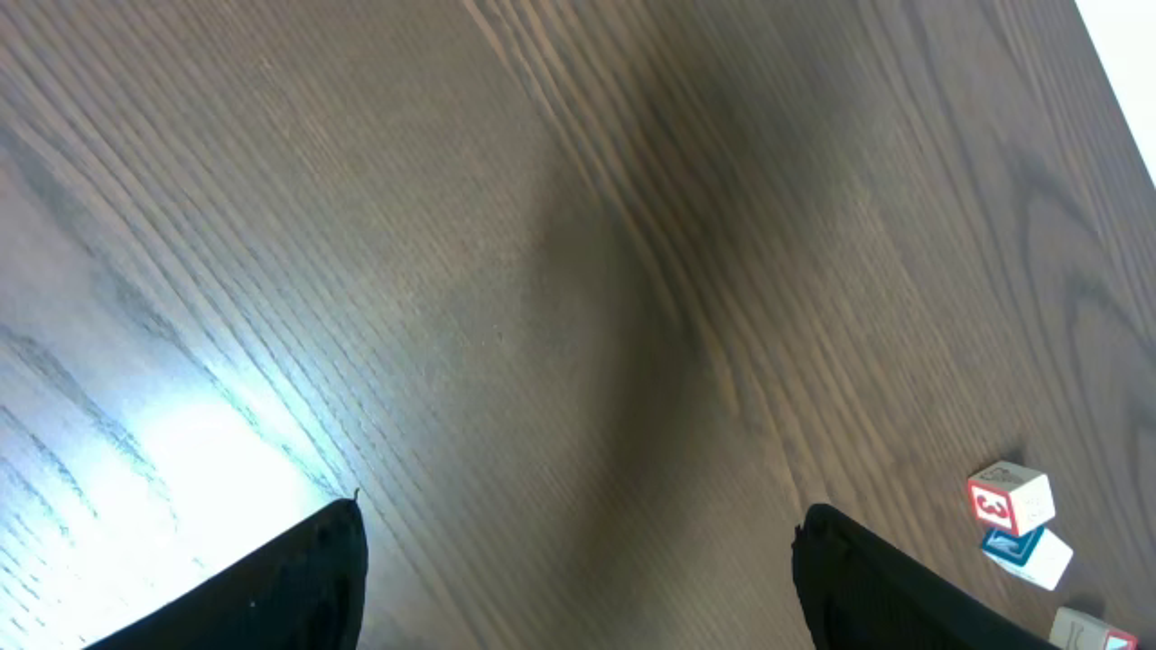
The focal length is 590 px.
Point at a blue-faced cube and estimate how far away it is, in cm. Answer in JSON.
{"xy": [1034, 557], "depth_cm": 35.4}
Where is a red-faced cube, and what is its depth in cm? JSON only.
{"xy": [1008, 490], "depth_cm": 35.1}
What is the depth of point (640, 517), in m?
0.31
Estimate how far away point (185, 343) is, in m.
0.25
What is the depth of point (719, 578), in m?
0.33
